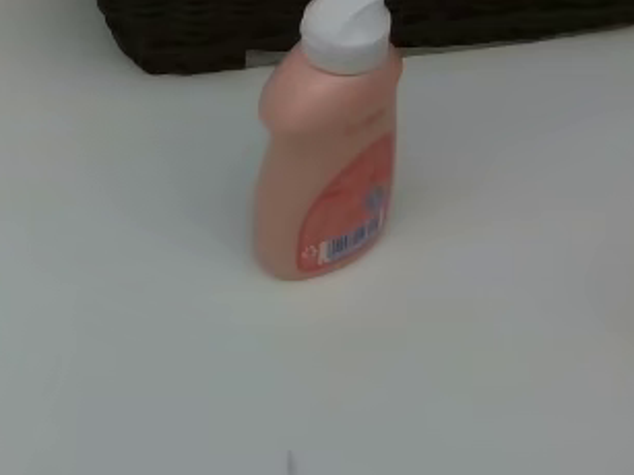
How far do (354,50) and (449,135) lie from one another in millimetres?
146

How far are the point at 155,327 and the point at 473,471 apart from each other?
0.12 m

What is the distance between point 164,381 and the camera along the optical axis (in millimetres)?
436

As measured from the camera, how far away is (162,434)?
421mm

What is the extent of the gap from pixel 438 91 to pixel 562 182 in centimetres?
6.9

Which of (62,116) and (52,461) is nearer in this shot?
(52,461)

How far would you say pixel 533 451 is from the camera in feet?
1.40

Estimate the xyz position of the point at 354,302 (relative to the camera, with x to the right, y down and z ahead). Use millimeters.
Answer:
(14, 24, 465)

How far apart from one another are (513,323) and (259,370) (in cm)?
9.6

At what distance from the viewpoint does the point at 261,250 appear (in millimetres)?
464

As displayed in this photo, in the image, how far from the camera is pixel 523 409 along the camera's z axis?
1.436 feet

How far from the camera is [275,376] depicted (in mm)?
441

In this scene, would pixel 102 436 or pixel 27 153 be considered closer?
pixel 102 436

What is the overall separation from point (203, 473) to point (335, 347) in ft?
0.23

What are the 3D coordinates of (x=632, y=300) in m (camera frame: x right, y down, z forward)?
(0.116, 0.024, 0.473)

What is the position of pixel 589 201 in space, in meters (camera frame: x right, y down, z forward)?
(0.107, -0.014, 0.506)

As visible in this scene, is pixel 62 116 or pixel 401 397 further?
pixel 62 116

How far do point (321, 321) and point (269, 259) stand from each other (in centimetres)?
3.0

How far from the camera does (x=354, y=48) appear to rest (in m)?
0.39

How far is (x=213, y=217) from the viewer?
1.608 feet

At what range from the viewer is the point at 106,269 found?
18.46 inches
